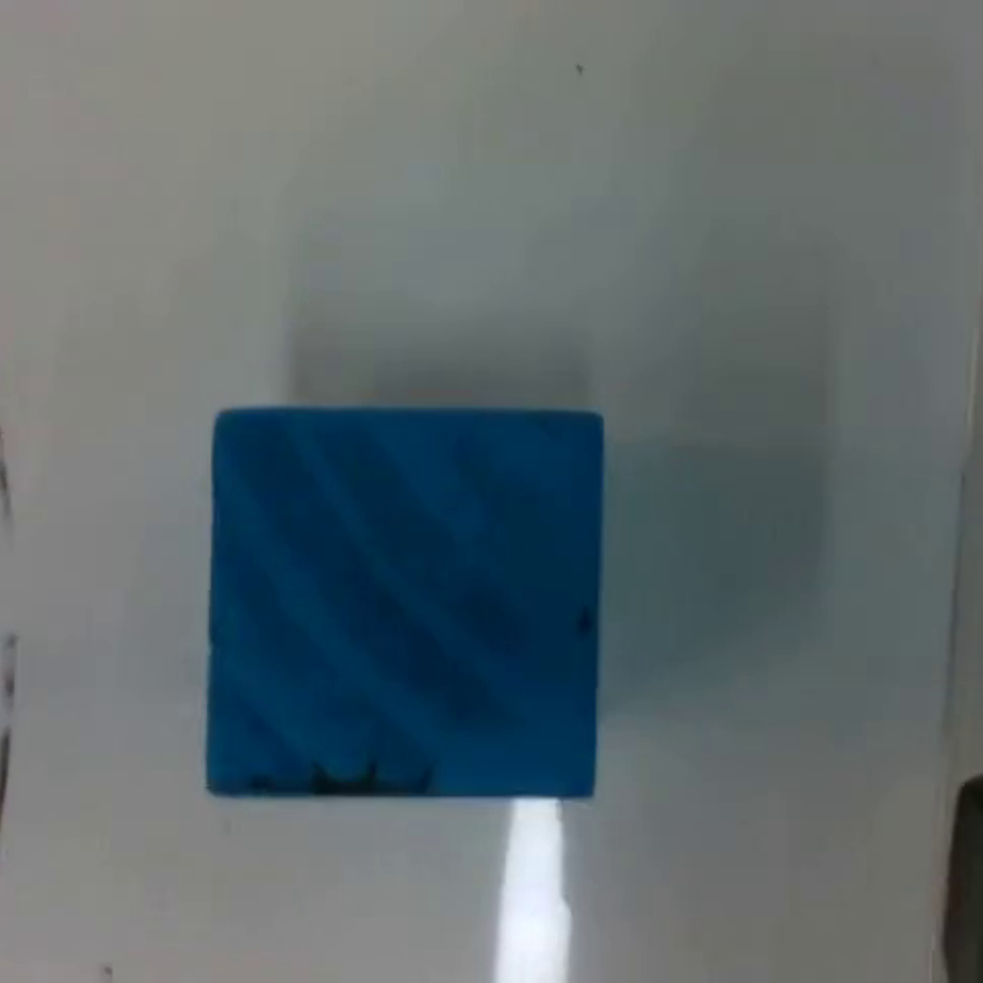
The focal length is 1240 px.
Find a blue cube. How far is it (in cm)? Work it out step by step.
Position in the image: (404, 553)
Endpoints: (212, 600), (597, 607)
Size in the image = sqrt((597 - 212)**2 + (607 - 600)**2) = 385 px
True size ~ 4.8 cm
Depth = focal length * true size / size in the image = 1240 * 4.8 / 385 = 15.5 cm
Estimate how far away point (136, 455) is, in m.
0.21
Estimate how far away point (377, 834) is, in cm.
20.8
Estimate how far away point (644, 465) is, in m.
0.21
